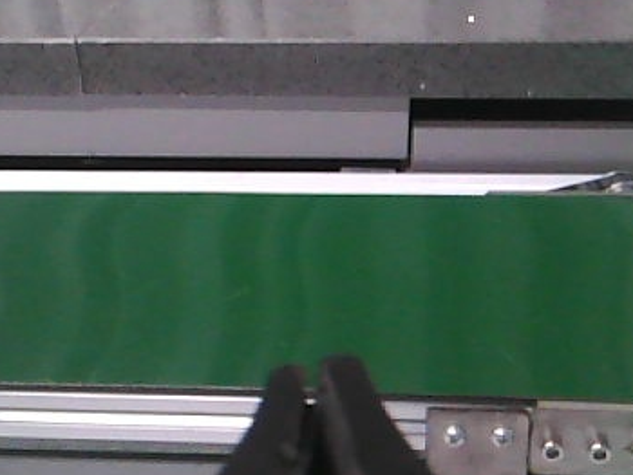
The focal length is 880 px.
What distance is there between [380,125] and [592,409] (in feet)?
1.105

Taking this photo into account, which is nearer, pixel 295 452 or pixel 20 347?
pixel 295 452

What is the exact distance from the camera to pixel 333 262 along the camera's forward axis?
373 millimetres

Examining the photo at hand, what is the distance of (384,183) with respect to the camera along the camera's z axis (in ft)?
1.939

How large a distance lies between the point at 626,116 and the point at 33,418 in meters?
0.425

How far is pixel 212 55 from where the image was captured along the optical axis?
1.863ft

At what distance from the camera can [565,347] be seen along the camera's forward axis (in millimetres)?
315

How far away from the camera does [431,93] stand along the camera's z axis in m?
0.567

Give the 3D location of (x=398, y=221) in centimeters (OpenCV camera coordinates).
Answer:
(3.7, -0.7, 40.1)

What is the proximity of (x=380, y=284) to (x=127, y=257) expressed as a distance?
0.111 meters

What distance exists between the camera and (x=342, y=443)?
3.63 inches

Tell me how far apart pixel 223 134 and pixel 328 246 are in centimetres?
24.4

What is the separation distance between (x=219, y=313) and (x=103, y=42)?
0.294 metres

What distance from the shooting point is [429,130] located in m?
0.594

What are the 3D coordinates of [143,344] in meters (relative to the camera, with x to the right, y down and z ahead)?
(-0.063, 0.039, 0.329)

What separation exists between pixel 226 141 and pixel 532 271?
0.303m

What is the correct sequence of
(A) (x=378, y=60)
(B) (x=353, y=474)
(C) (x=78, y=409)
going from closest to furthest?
(B) (x=353, y=474), (C) (x=78, y=409), (A) (x=378, y=60)

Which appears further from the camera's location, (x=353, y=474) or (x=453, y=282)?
(x=453, y=282)

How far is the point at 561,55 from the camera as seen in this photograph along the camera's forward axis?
547 millimetres

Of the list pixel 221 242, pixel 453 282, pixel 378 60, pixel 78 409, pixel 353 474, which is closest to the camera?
pixel 353 474

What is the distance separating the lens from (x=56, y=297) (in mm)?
358

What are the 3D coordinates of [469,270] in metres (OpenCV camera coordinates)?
(0.062, 0.013, 0.362)
